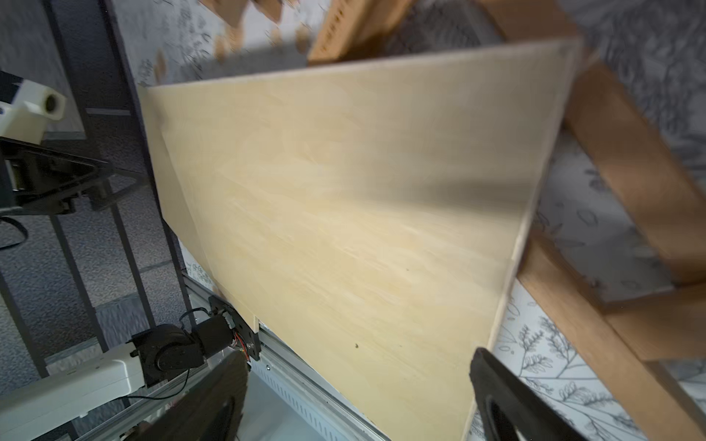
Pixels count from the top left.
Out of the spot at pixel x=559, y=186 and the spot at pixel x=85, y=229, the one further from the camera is the spot at pixel x=85, y=229.
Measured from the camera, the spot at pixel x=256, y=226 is 0.267 metres away.
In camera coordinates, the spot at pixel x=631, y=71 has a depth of 0.104 metres.
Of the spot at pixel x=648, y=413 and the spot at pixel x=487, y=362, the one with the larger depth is the spot at pixel x=648, y=413.
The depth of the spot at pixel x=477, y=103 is 0.104 metres.
